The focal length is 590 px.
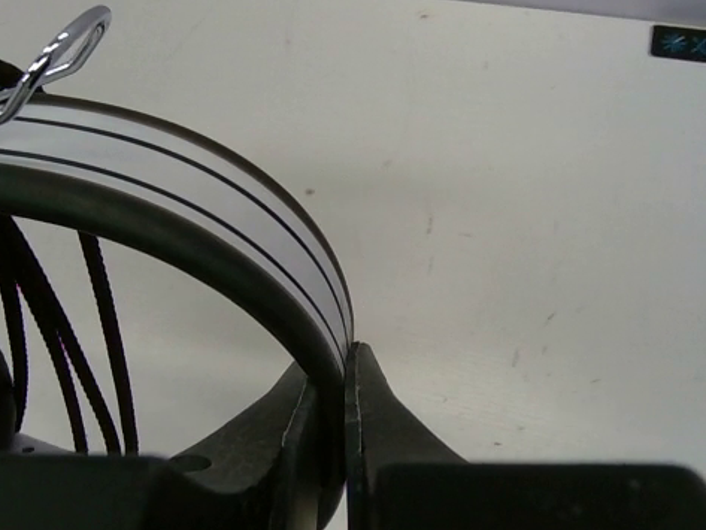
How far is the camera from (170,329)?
0.513 m

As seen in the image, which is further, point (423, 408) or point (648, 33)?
point (648, 33)

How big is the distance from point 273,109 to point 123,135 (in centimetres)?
47.6

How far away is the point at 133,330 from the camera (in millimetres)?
517

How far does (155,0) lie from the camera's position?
0.619 metres

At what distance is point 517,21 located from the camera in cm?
55.4

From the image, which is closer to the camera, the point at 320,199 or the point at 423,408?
the point at 423,408

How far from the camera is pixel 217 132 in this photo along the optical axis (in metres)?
0.564

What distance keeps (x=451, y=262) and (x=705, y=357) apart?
21.2 centimetres

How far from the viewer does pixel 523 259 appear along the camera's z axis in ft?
1.600

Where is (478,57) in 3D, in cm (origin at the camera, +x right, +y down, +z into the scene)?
(11.6, -19.2, 54.8)

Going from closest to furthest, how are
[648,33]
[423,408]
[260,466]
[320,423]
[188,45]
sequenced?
[260,466] < [320,423] < [423,408] < [648,33] < [188,45]

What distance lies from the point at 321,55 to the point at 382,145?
0.115 metres

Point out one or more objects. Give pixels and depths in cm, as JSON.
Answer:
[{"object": "headband", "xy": [170, 208], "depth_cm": 9.7}]

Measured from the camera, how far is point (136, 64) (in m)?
0.599

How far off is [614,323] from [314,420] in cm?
42.8

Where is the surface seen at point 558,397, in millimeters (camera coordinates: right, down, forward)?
(162, 105, 451)

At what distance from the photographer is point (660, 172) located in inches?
19.42
